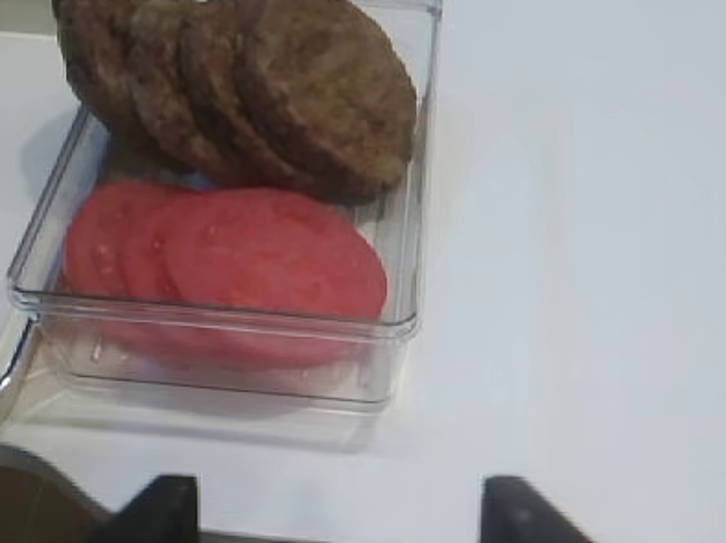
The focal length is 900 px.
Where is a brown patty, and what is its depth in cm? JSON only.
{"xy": [323, 81], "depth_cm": 35.2}
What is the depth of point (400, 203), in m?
0.370
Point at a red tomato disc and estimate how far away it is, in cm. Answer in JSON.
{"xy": [245, 247], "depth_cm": 31.8}
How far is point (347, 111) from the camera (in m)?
0.355
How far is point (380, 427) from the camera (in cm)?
30.7
